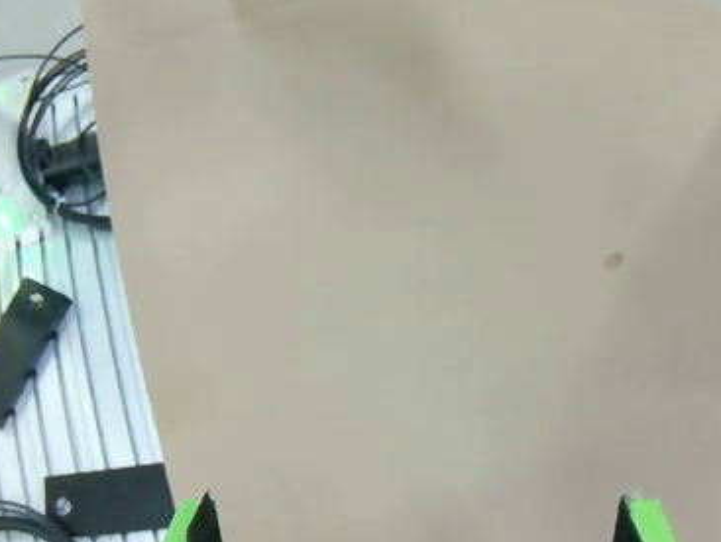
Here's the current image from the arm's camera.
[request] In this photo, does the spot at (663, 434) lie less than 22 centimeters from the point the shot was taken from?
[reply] No.
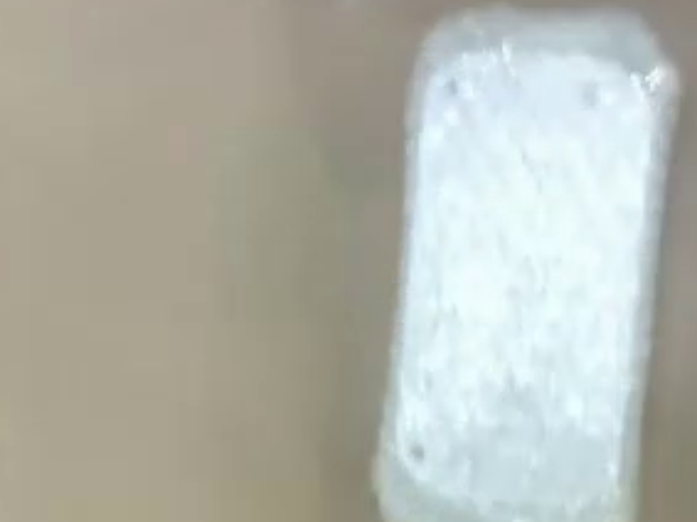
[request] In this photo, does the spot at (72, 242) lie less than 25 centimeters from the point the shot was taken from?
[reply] No.
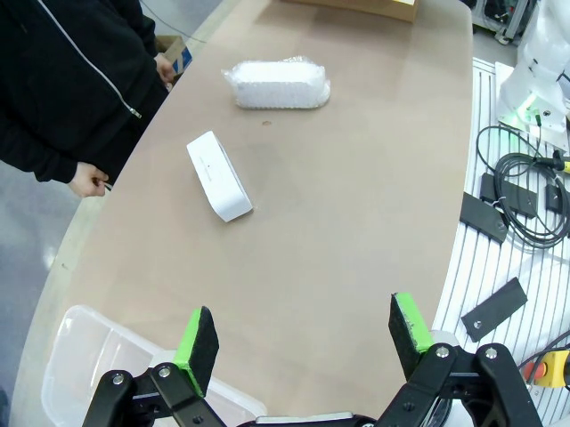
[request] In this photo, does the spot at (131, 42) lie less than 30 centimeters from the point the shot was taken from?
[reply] No.
